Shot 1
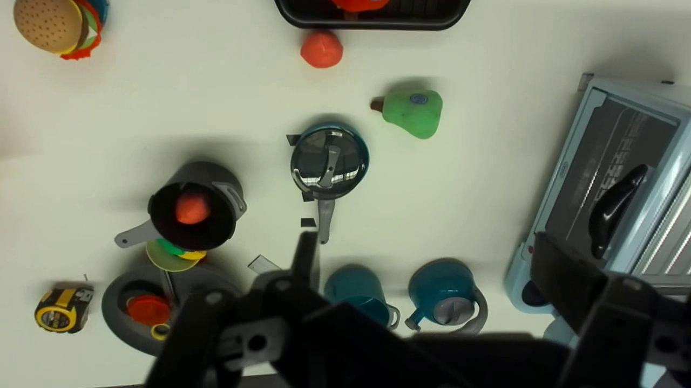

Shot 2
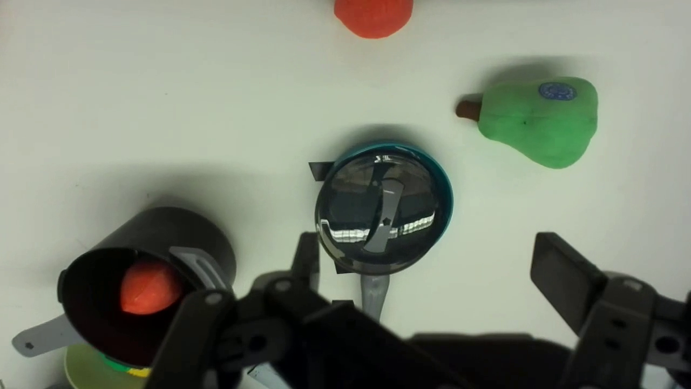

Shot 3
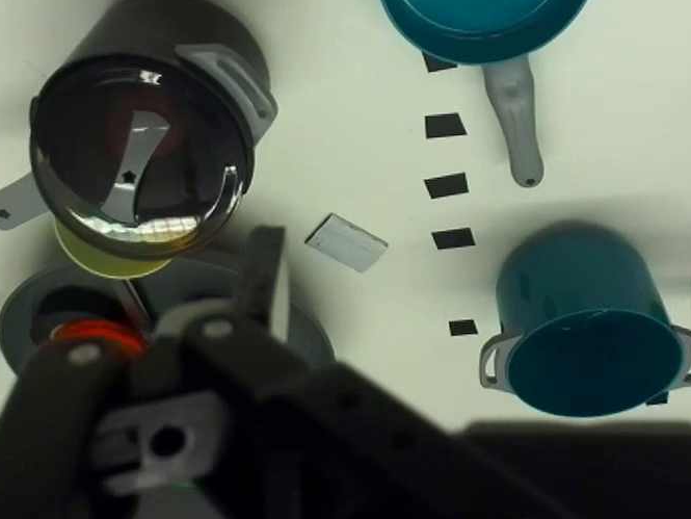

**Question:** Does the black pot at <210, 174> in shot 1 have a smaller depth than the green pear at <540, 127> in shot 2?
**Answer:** Nope

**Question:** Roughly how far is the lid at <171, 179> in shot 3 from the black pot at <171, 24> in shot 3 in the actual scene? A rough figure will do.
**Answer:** 3 inches

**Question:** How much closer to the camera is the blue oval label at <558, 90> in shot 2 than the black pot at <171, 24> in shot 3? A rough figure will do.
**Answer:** 4 inches

